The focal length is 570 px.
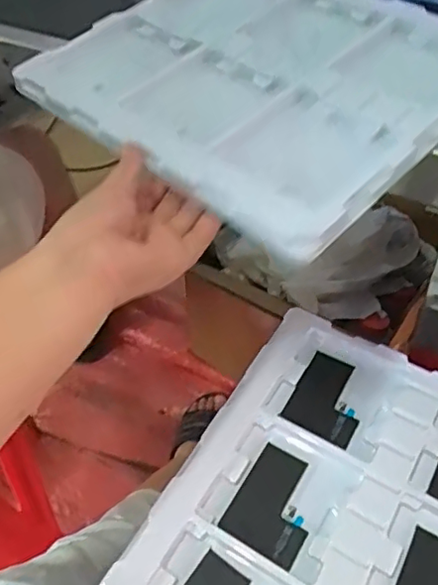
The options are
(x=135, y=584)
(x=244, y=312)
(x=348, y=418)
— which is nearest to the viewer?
(x=135, y=584)

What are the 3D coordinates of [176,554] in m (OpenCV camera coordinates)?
(-0.030, 0.190, 0.429)

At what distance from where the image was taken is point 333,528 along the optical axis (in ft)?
1.406

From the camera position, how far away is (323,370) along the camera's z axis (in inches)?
20.20

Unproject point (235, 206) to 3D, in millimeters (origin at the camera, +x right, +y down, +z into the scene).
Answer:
(10, -54, 355)

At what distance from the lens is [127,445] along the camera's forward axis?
3.580 ft

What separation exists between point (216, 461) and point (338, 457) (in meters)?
0.097

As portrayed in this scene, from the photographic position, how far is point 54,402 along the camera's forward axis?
3.781 feet

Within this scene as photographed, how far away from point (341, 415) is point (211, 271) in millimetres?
399

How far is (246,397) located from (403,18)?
345mm

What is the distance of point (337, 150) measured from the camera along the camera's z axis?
0.377 metres

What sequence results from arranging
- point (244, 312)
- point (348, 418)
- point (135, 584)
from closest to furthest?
point (135, 584), point (348, 418), point (244, 312)

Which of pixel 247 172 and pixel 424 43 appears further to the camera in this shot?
pixel 424 43

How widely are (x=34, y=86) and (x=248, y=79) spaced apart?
17.4 cm

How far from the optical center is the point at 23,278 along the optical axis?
305 mm

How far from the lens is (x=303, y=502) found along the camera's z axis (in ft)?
1.460

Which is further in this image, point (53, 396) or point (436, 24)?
point (53, 396)

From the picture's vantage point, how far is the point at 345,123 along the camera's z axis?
1.289 ft

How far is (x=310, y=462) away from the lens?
1.518 ft

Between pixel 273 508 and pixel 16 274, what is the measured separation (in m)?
0.267

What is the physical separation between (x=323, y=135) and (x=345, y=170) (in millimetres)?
39

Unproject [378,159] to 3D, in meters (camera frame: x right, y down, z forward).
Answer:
(0.103, -0.087, 0.363)

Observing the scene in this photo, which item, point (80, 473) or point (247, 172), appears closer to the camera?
point (247, 172)
